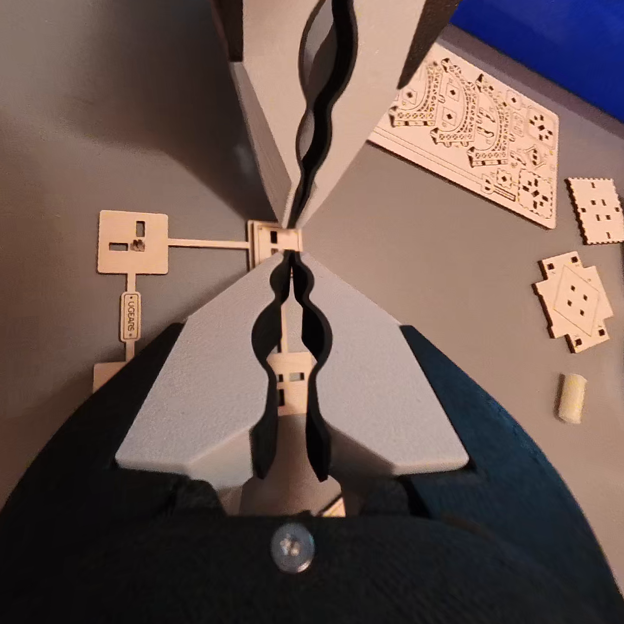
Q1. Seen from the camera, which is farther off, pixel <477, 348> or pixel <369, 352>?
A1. pixel <477, 348>

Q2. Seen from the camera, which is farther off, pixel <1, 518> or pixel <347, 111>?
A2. pixel <347, 111>

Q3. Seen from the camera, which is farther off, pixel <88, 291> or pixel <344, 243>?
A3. pixel <344, 243>

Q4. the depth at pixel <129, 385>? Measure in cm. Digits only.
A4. 7.7

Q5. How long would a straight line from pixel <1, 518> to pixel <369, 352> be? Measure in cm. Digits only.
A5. 7.1

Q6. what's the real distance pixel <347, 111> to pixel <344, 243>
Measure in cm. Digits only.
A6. 6.5

